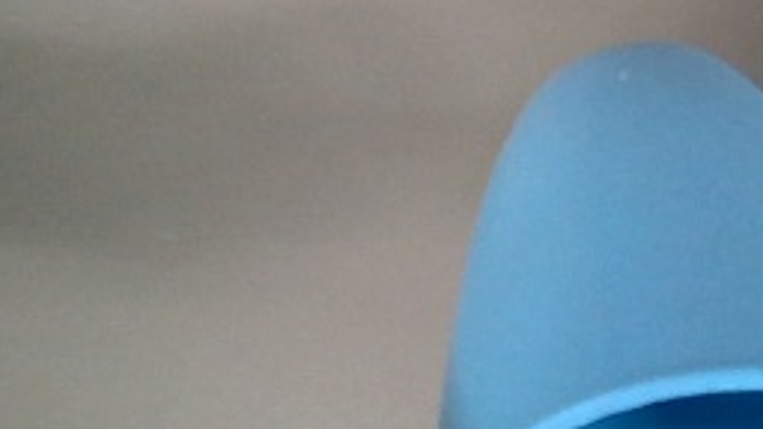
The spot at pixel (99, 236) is 0.0 cm above the table.
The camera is 33.2 cm above the table.
